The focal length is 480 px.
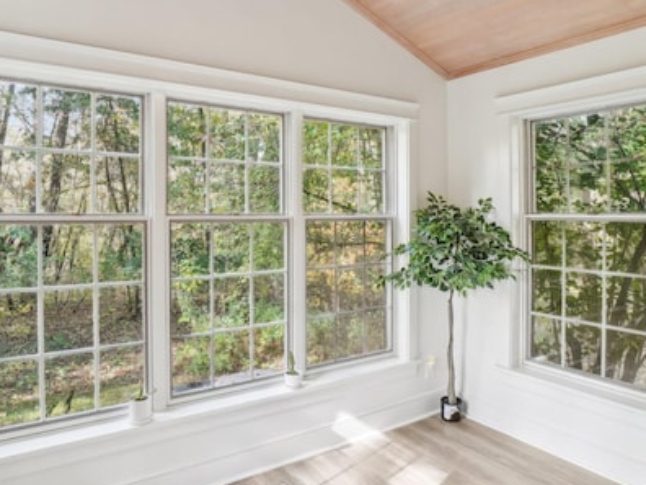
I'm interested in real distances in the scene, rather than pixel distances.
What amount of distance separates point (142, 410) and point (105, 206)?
3.58ft

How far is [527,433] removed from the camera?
11.1 ft

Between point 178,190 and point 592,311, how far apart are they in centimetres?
273

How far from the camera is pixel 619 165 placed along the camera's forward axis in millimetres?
3011

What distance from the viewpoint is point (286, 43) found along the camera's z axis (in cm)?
298

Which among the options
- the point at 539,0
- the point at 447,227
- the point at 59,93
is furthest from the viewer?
the point at 447,227

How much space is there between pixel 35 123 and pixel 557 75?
10.3ft

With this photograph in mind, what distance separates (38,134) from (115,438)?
157 cm

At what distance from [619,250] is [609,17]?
140cm

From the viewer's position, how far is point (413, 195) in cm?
365

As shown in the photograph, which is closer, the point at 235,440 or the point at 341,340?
the point at 235,440

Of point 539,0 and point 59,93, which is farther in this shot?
point 539,0

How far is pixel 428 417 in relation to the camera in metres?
3.78

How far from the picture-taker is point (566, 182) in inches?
129

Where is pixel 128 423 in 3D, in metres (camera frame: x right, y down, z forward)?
(-1.02, 0.94, 2.52)

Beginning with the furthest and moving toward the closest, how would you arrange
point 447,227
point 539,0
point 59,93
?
1. point 447,227
2. point 539,0
3. point 59,93

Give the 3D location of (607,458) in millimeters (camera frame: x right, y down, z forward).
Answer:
(1692, 1276, 2990)

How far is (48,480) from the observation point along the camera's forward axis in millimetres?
2290

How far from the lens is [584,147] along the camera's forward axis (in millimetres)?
3177

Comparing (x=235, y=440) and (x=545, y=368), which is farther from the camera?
(x=545, y=368)

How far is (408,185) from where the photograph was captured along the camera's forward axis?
11.9 ft

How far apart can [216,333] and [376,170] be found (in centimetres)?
169

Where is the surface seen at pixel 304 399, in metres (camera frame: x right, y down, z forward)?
(-0.12, 0.99, 3.11)
